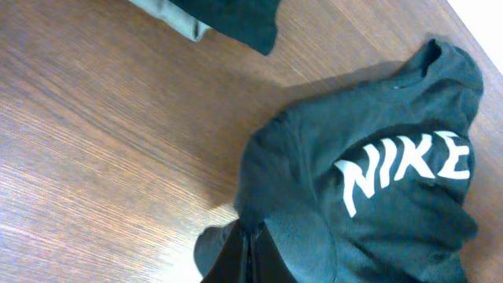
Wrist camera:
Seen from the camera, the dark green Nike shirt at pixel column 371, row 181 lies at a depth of 34 cm.
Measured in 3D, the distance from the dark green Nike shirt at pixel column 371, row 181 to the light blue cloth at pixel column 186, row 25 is 29 cm.
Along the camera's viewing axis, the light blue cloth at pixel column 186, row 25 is 23 cm out.
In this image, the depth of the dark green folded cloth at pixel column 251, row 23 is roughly 25 cm.
